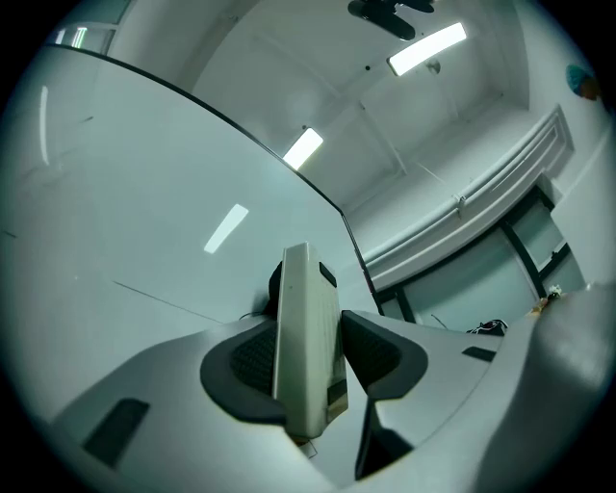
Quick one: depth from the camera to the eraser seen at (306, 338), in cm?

7.9 centimetres

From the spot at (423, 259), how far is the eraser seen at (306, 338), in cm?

210.0 centimetres

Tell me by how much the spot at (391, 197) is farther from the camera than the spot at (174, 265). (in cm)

188.5 centimetres

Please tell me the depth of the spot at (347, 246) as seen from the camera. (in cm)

34.0 centimetres

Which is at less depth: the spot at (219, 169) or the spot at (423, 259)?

the spot at (219, 169)

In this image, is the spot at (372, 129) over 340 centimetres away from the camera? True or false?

false

